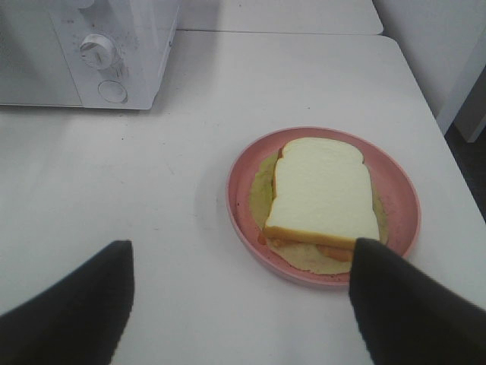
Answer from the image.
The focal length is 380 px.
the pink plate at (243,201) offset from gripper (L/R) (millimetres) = 6 right
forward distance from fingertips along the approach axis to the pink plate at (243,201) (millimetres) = 274
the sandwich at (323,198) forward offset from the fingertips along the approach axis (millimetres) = 237
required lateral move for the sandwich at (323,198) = right
